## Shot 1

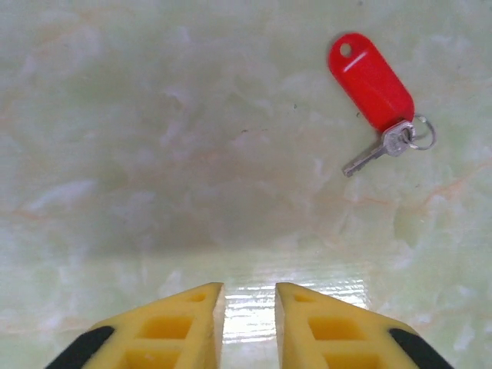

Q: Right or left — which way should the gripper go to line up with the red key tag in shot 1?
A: Right
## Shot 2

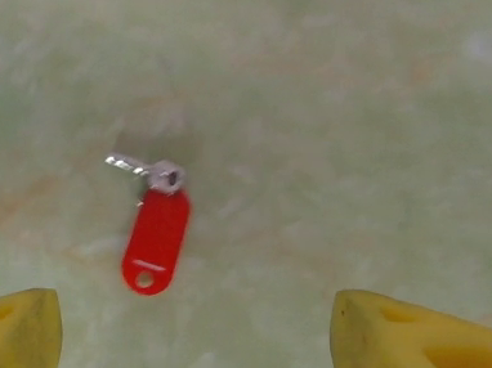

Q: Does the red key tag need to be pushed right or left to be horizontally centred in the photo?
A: Right
